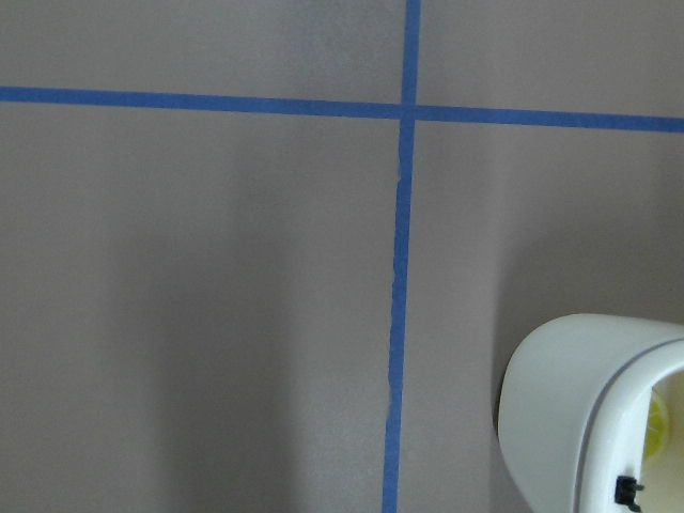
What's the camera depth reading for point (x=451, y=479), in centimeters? Approx. 33.4 cm.
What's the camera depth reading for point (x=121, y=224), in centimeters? Approx. 33.0 cm.
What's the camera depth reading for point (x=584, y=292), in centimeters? Approx. 33.3 cm.
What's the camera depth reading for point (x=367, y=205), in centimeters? Approx. 33.1 cm.
